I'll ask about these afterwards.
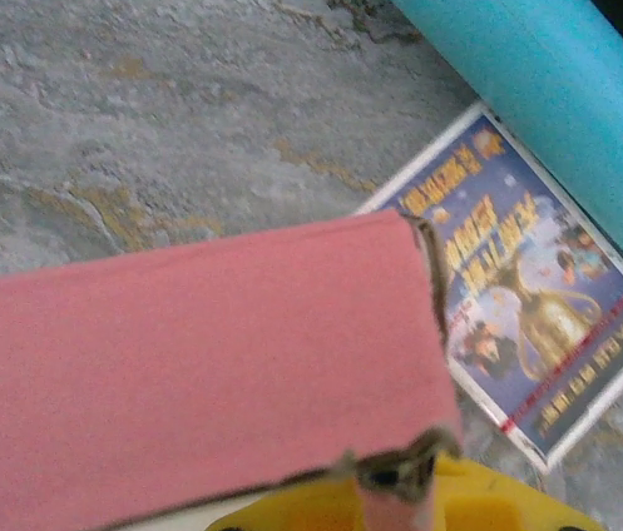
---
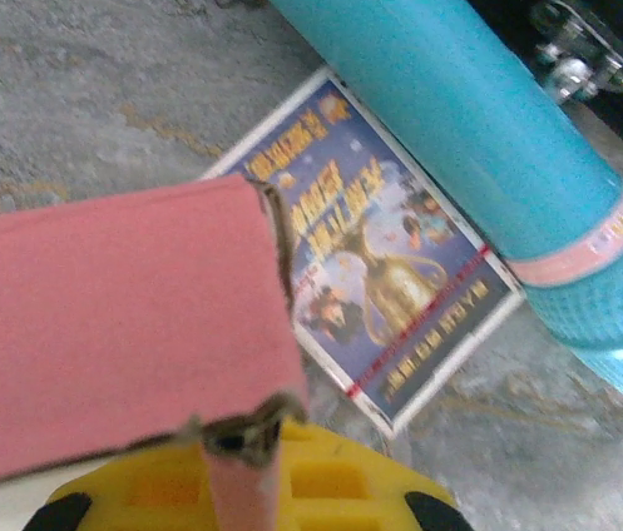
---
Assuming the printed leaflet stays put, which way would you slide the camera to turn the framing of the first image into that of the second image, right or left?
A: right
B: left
A

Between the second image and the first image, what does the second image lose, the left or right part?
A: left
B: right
A

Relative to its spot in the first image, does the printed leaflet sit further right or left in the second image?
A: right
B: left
B

